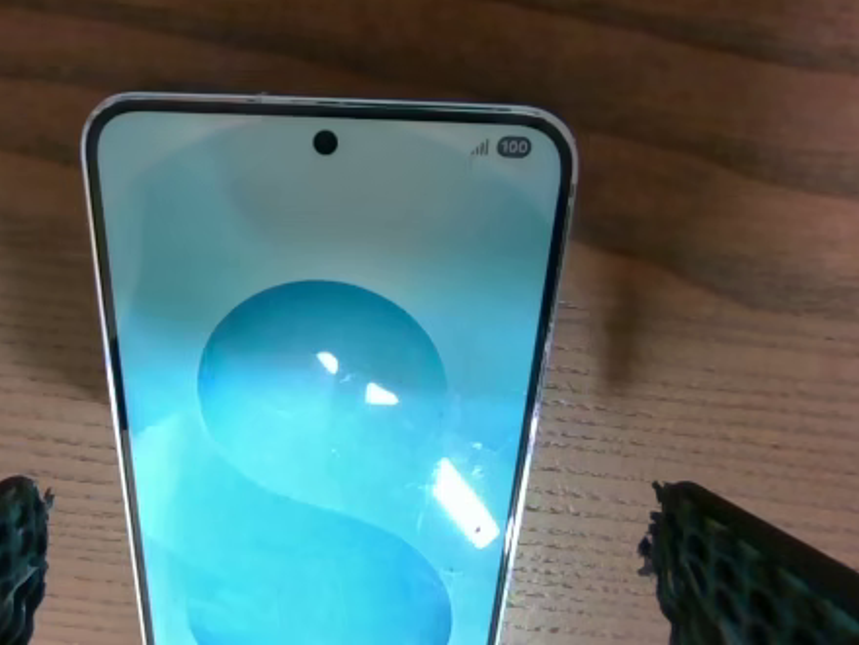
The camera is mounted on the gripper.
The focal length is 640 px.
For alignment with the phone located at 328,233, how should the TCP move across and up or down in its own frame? It's 0.1 in to the left and 1.6 in up.
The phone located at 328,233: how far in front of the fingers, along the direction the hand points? 0.6 in from the fingertips.
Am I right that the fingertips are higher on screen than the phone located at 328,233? No.
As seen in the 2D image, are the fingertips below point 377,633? No.
